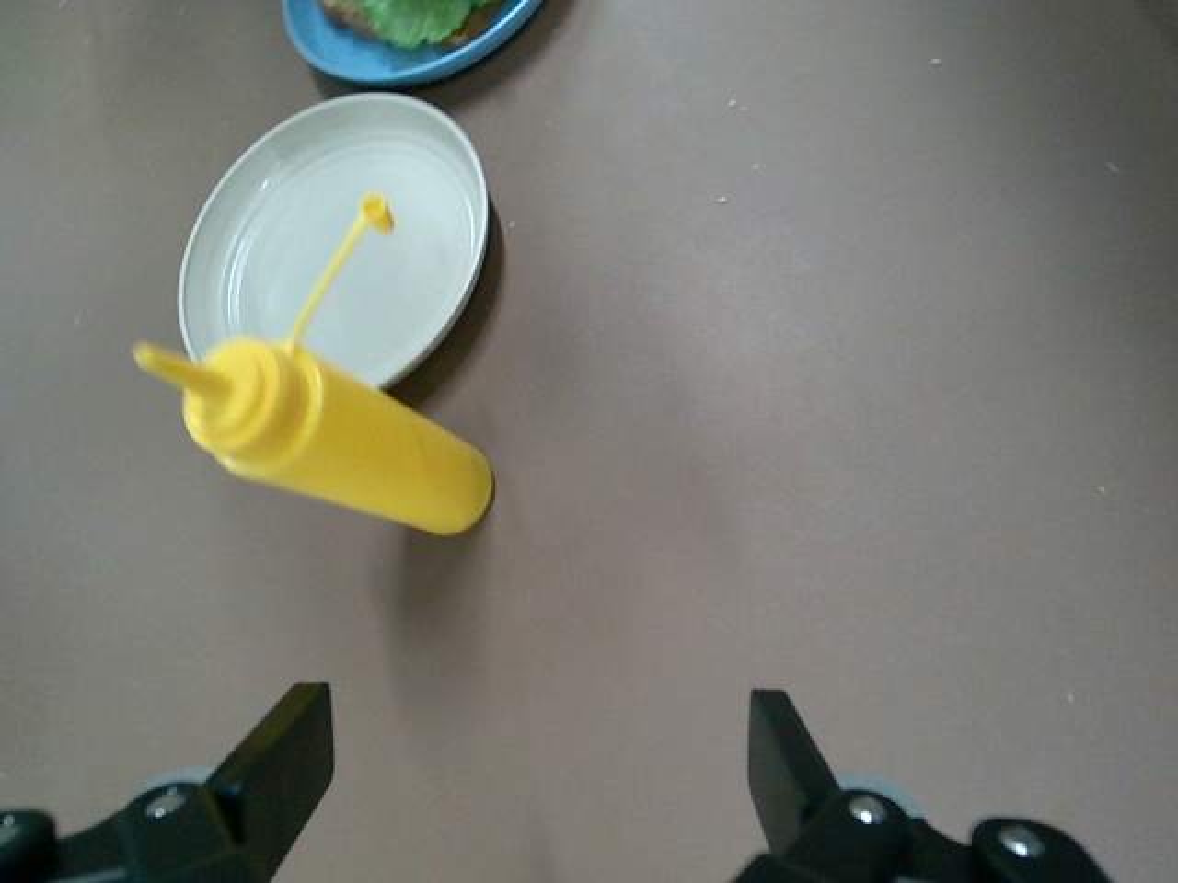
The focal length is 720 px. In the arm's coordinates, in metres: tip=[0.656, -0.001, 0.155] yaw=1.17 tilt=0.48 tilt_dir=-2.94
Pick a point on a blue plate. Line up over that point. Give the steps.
Blue plate: pixel (341, 54)
Going straight down, the gripper lands at: (666, 673)
Gap right in the image ~ -0.190 m
Gap up in the image ~ 0.370 m
Image right, in the arm's axes = (cos(yaw), sin(yaw)) = (cos(1.17), sin(1.17)) = (0.390, 0.921)
Image up, in the arm's axes = (-sin(yaw), cos(yaw)) = (-0.921, 0.390)
Move = gap right * image right + gap up * image up = -0.190 * (0.390, 0.921) + 0.370 * (-0.921, 0.390) = (-0.415, -0.031) m
Goal = tip + move = (0.656, -0.001) + (-0.415, -0.031) = (0.241, -0.032) m
Length of the move = sqrt((-0.415)**2 + (-0.031)**2) = 0.416 m
Lined up already (within 0.02 m)? 0.416 >= 0.02, so no
